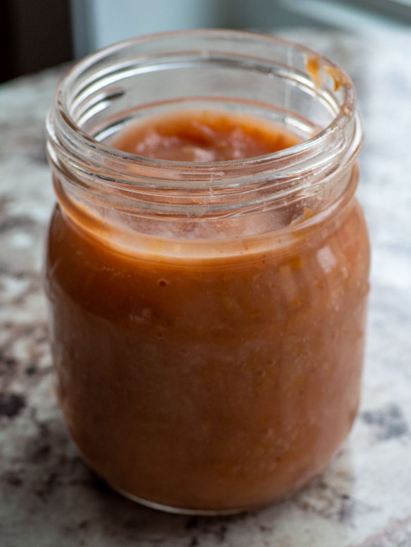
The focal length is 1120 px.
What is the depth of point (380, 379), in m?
0.327
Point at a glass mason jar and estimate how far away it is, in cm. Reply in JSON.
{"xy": [206, 273], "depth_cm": 24.4}
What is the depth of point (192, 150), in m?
0.282
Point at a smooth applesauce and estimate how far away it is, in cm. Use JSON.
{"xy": [208, 341], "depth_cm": 24.6}
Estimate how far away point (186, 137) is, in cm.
28.9
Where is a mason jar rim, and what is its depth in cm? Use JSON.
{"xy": [214, 175], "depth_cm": 23.6}
